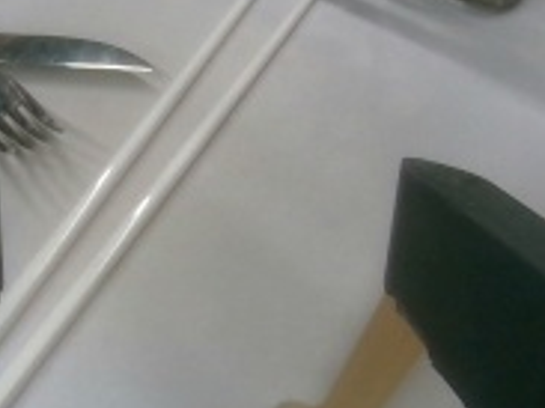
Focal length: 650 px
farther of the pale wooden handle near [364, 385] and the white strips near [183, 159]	white strips
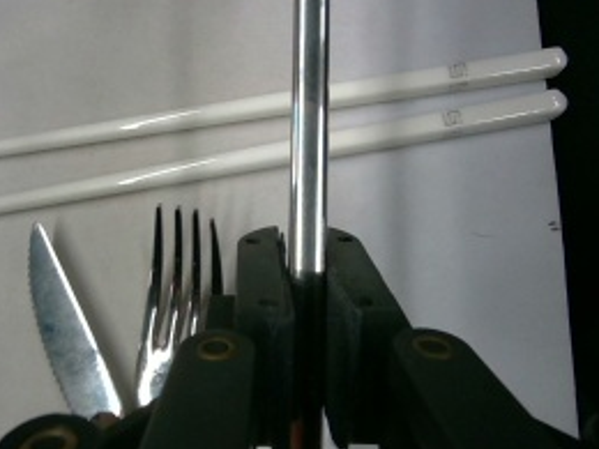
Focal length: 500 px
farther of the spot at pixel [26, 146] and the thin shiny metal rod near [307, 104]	spot at pixel [26, 146]
